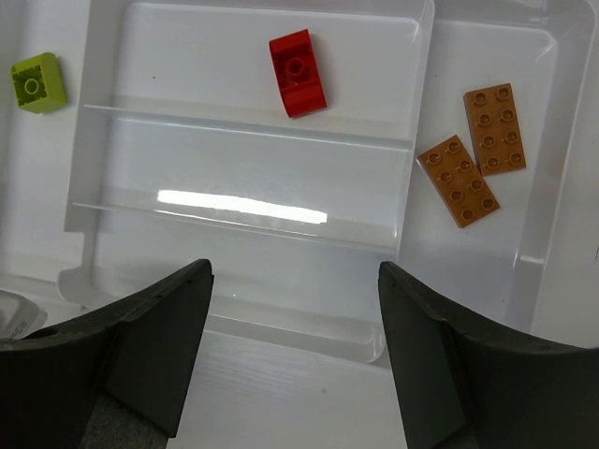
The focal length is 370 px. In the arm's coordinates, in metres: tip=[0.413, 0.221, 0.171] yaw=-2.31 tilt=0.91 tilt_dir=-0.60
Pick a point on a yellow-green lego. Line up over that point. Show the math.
Yellow-green lego: at (38, 84)
Going straight down, the gripper lands at: (334, 250)
Error right in the image ~ -0.251 m
Error up in the image ~ 0.140 m
Image right, in the arm's axes = (cos(yaw), sin(yaw)) = (cos(-2.31), sin(-2.31)) = (-0.674, -0.739)
Image up, in the arm's axes = (-sin(yaw), cos(yaw)) = (0.739, -0.674)
Move = error right * image right + error up * image up = -0.251 * (-0.674, -0.739) + 0.140 * (0.739, -0.674) = (0.273, 0.091) m
Goal = tip + move = (0.413, 0.221) + (0.273, 0.091) = (0.686, 0.312) m
Length of the move = sqrt(0.273**2 + 0.091**2) = 0.288 m
Lined up before the move (within 0.02 m)? 0.288 >= 0.02, so no
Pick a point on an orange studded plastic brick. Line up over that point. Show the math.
Orange studded plastic brick: at (447, 164)
Going straight down, the gripper lands at: (334, 250)
Error right in the image ~ 0.085 m
Error up in the image ~ 0.065 m
Image right, in the arm's axes = (cos(yaw), sin(yaw)) = (cos(-2.31), sin(-2.31)) = (-0.674, -0.739)
Image up, in the arm's axes = (-sin(yaw), cos(yaw)) = (0.739, -0.674)
Move = error right * image right + error up * image up = 0.085 * (-0.674, -0.739) + 0.065 * (0.739, -0.674) = (-0.009, -0.107) m
Goal = tip + move = (0.413, 0.221) + (-0.009, -0.107) = (0.404, 0.114) m
Length of the move = sqrt((-0.009)**2 + (-0.107)**2) = 0.107 m
Lined up before the move (within 0.02 m)? 0.107 >= 0.02, so no
